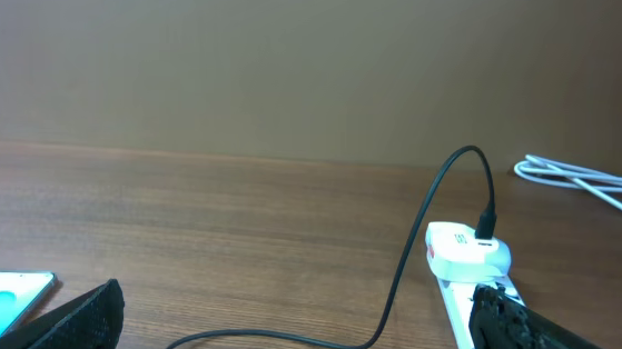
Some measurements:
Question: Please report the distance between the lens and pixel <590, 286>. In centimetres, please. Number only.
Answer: 38.7

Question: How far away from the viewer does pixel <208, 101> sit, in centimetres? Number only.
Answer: 61.1

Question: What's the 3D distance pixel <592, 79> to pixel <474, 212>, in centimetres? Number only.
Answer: 28.8

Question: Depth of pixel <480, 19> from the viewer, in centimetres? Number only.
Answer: 53.1

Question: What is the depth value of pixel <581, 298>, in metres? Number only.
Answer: 0.369

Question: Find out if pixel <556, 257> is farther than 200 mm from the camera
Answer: Yep.

